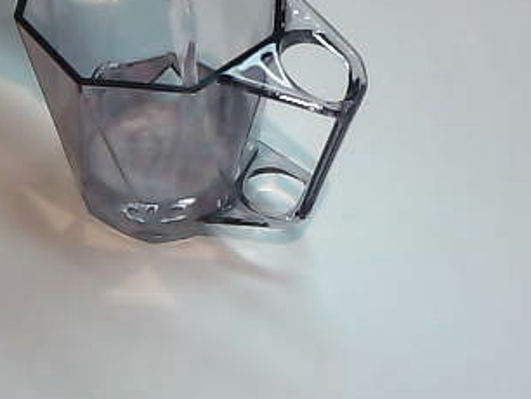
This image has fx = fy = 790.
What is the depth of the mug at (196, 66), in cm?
24.4
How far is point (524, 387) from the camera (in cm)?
26.5
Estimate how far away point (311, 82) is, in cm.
33.9
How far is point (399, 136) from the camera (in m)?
0.32
